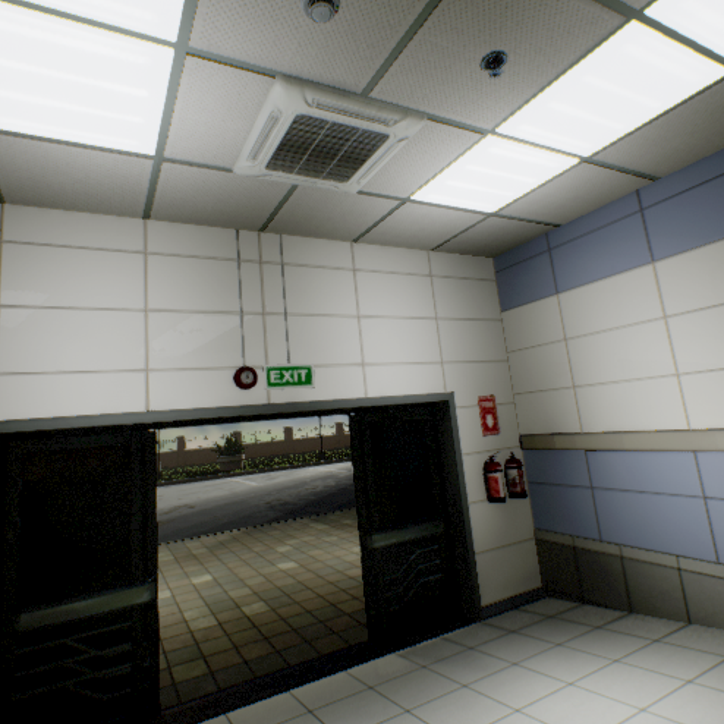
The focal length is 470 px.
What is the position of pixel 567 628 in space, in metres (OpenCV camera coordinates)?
(1.81, 2.34, 4.37)

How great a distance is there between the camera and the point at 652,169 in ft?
12.9

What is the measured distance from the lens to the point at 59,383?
11.2ft

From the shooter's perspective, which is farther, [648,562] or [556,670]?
[648,562]

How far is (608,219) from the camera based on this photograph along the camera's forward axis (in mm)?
4554

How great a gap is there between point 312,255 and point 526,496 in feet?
11.3

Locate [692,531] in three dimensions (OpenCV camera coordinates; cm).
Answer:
(272, 138, 407)

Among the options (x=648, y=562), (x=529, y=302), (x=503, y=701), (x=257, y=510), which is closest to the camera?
(x=503, y=701)

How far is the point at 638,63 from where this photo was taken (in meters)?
2.63

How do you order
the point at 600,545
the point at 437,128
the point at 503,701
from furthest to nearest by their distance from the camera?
the point at 600,545
the point at 503,701
the point at 437,128

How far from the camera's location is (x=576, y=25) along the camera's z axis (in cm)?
230

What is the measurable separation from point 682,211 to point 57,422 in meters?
5.23

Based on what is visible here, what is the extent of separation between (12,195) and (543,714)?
4970mm

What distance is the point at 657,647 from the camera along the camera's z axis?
3.75 metres

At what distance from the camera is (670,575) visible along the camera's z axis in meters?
4.22

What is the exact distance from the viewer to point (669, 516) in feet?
13.9

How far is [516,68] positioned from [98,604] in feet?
14.7

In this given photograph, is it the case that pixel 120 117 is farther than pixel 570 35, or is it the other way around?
pixel 120 117

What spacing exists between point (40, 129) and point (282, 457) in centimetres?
2933

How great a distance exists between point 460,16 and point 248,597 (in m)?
6.27

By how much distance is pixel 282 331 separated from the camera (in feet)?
14.2

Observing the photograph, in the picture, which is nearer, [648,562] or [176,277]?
[176,277]

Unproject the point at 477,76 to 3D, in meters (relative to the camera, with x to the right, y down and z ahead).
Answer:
(0.64, -1.61, 2.58)
